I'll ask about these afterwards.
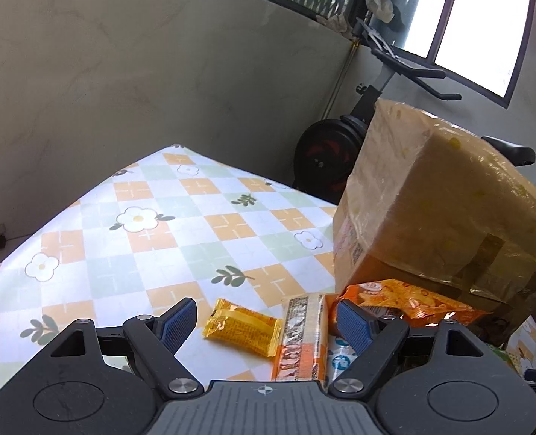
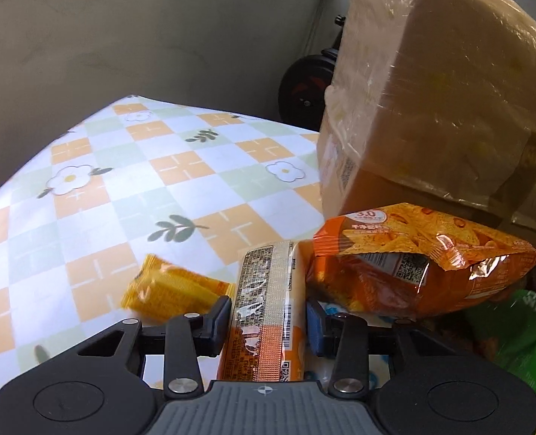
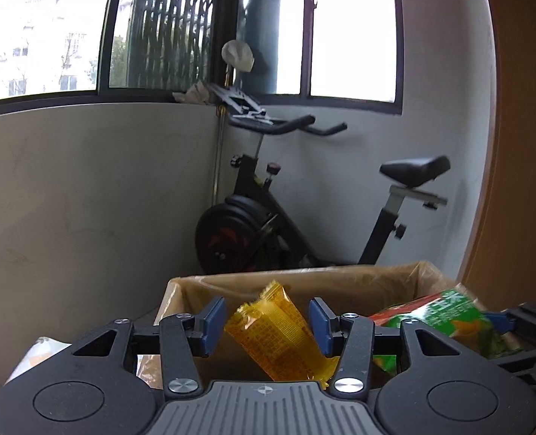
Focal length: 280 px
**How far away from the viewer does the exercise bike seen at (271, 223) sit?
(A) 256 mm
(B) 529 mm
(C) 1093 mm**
(C) 1093 mm

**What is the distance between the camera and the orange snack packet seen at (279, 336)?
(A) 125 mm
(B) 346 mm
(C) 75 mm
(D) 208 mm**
(A) 125 mm

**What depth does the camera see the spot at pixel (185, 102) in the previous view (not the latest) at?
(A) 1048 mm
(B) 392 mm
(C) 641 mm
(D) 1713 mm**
(A) 1048 mm

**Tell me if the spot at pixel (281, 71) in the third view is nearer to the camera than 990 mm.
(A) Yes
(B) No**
(B) No

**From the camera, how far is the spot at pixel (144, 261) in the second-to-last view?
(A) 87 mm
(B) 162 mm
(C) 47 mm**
(B) 162 mm

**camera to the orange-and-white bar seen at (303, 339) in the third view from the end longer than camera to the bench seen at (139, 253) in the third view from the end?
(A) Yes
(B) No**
(B) No

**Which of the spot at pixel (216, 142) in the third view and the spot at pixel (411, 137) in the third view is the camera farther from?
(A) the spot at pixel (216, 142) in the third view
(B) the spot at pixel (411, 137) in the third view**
(A) the spot at pixel (216, 142) in the third view

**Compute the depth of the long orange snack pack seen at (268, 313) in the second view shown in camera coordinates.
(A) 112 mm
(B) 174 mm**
(A) 112 mm

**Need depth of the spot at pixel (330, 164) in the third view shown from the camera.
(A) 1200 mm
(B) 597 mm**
(A) 1200 mm

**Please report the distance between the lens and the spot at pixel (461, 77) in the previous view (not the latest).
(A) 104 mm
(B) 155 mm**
(A) 104 mm

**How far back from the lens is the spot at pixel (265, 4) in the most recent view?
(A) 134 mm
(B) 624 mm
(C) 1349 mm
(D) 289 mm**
(C) 1349 mm

